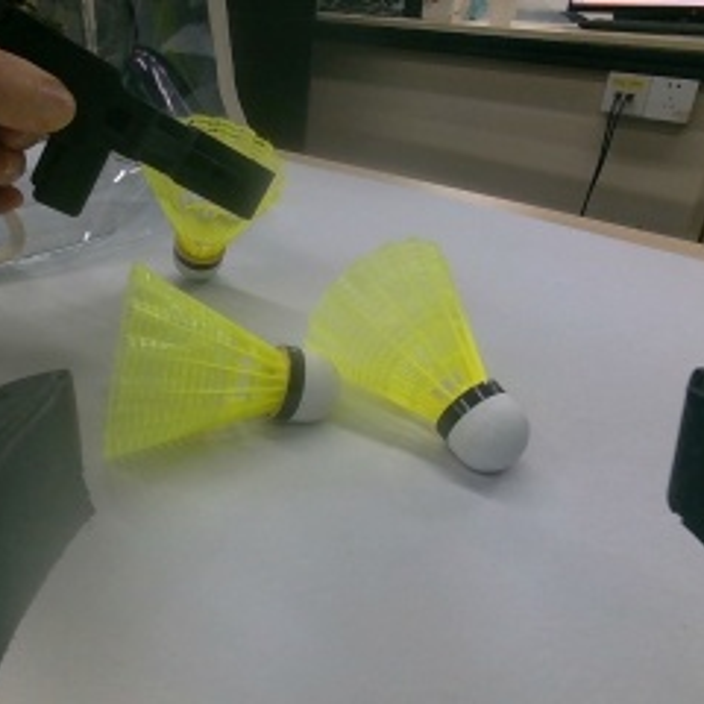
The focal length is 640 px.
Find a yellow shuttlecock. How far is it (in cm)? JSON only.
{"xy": [391, 330], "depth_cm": 22.4}
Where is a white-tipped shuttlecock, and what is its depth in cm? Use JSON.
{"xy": [203, 224], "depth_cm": 29.3}
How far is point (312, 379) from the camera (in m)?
0.221
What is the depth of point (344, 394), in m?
0.249
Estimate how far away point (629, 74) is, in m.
1.364
